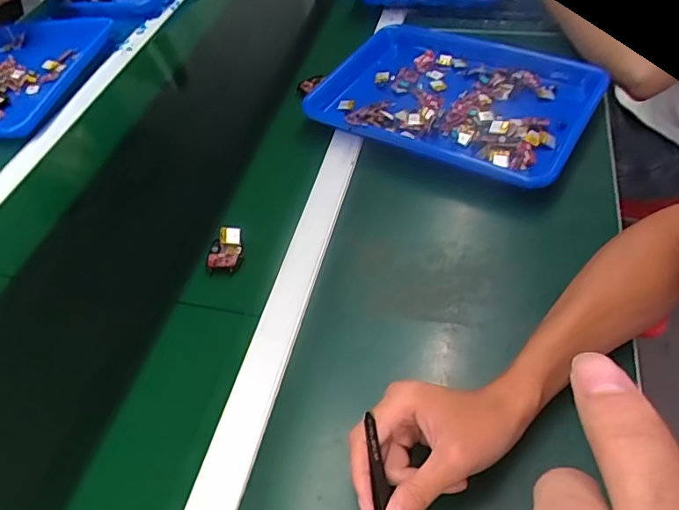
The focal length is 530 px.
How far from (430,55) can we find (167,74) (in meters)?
2.095

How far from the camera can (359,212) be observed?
0.572 m

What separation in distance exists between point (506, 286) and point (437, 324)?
81mm

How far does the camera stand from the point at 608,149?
24.18 inches

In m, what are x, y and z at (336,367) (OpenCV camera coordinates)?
(-0.003, 0.100, 0.466)

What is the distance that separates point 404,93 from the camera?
0.714 metres

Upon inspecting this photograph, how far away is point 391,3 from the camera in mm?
891

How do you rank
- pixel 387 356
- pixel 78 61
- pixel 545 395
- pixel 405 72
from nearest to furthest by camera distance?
1. pixel 545 395
2. pixel 387 356
3. pixel 405 72
4. pixel 78 61

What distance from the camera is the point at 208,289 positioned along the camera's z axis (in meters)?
0.552

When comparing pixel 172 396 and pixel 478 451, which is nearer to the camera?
pixel 478 451

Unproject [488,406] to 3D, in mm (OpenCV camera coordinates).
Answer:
(106, 108, 373)

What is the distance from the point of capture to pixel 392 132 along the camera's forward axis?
647 millimetres

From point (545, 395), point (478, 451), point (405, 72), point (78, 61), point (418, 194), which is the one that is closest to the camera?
point (478, 451)

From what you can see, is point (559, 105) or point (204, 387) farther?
point (559, 105)

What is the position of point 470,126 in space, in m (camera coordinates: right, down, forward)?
(0.161, -0.159, 0.648)

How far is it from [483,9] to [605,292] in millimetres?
598

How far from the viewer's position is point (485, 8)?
0.849m

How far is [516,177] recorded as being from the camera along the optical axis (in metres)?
0.567

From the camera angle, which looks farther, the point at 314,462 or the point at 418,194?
the point at 418,194

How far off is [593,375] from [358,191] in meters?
0.479

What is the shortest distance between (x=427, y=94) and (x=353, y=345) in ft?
1.252

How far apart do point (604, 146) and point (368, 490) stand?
19.03 inches

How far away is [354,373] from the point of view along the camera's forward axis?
0.465 meters
